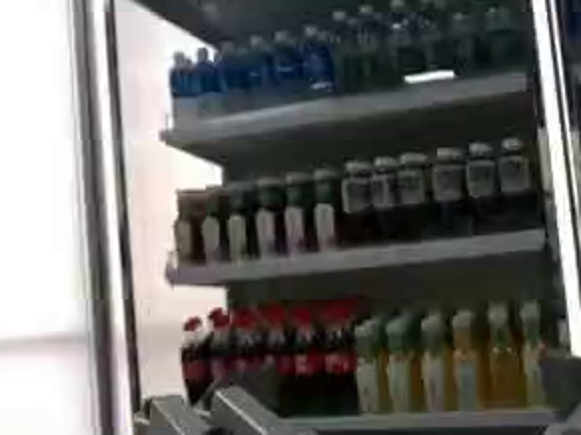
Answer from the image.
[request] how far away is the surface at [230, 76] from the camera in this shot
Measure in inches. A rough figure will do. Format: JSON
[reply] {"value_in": 67}
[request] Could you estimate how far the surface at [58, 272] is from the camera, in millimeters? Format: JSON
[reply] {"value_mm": 2584}
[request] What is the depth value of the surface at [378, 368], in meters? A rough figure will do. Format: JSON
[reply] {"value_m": 1.42}
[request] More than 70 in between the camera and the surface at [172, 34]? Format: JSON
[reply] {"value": true}
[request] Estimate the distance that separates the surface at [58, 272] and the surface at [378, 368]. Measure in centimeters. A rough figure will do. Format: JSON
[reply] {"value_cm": 155}
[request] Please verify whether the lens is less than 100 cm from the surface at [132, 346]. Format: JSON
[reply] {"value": false}
